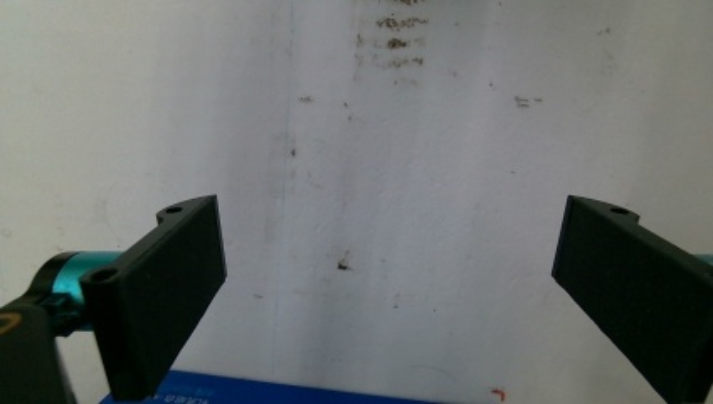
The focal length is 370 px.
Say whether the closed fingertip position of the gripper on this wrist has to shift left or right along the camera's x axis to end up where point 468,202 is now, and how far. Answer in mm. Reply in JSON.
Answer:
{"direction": "right", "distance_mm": 58}

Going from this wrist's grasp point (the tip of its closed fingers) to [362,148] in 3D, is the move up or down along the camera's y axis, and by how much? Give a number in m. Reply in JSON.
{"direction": "up", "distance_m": 0.039}

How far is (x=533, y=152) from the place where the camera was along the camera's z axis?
0.217 meters

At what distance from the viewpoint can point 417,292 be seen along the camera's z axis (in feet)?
0.758

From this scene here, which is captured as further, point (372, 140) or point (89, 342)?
point (89, 342)

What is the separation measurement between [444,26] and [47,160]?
25.1 cm

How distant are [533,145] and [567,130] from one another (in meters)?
0.021

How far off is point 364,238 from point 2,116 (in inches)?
9.04

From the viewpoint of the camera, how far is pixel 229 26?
8.22 inches

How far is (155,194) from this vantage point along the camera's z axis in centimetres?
22.4

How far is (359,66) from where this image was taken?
8.30 inches

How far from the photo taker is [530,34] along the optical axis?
0.680 feet

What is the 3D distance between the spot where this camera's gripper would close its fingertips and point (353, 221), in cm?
11.2

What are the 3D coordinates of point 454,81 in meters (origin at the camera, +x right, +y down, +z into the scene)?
(0.057, -0.070, 0.212)

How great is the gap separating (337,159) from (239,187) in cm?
6.2

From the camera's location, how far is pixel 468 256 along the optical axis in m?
0.227

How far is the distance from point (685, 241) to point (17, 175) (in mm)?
415

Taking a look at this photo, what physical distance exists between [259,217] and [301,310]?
0.213 feet

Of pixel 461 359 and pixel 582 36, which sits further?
pixel 461 359

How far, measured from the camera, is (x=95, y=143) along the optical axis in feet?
0.721

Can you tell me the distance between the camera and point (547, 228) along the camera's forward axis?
0.735ft

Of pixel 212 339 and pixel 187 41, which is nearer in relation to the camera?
pixel 187 41

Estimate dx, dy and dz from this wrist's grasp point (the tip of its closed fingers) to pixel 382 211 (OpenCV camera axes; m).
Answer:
(0.006, -0.002, 0.110)

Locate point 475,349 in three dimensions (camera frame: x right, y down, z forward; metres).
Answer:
(0.077, 0.096, 0.237)

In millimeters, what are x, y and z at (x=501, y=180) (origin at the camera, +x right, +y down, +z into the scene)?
(88, -13, 220)
